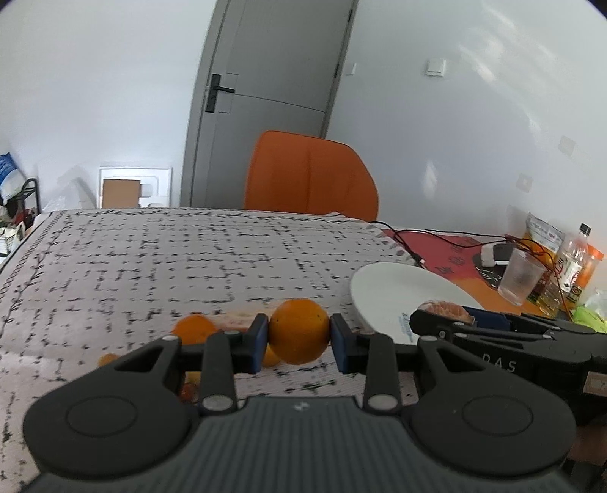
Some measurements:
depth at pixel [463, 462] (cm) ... 3.6
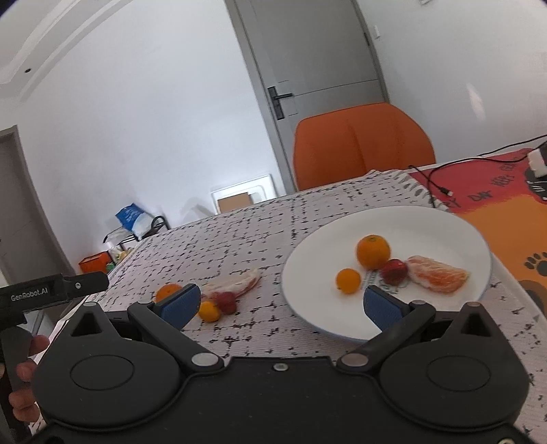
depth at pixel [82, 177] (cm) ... 179.8
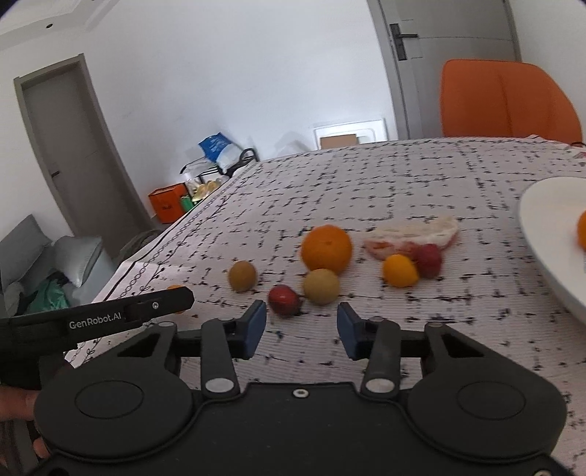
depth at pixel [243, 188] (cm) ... 45.1
